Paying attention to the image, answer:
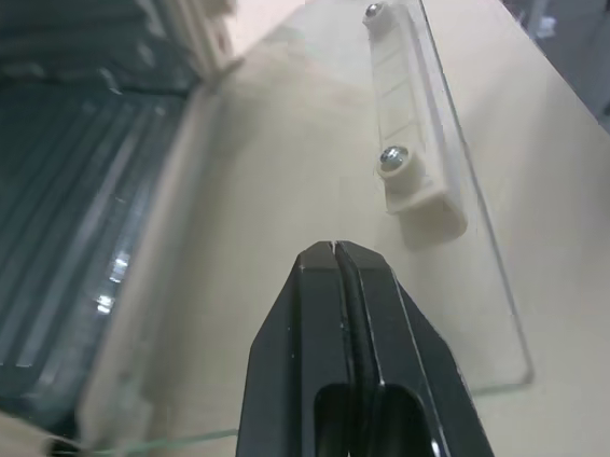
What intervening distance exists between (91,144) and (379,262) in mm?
260

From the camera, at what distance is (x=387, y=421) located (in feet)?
0.197

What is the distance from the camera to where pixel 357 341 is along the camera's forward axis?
0.065 metres

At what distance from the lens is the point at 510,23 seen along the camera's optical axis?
36.9 centimetres

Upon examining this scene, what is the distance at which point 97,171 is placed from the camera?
26.1 centimetres

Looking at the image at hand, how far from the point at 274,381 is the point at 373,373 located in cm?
1.4

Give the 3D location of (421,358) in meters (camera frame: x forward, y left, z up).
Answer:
(0.062, -0.017, -0.019)

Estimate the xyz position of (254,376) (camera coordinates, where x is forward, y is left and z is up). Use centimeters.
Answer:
(6.1, 0.7, -2.1)

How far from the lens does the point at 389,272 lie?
0.253ft

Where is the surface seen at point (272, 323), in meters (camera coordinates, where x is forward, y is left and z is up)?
(0.069, 0.005, -0.015)

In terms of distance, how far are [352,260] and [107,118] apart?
0.897 ft

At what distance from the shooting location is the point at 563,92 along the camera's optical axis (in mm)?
306

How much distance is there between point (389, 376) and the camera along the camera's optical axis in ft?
0.192

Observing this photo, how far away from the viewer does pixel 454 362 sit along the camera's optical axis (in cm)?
6.3

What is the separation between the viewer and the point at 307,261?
0.079 metres
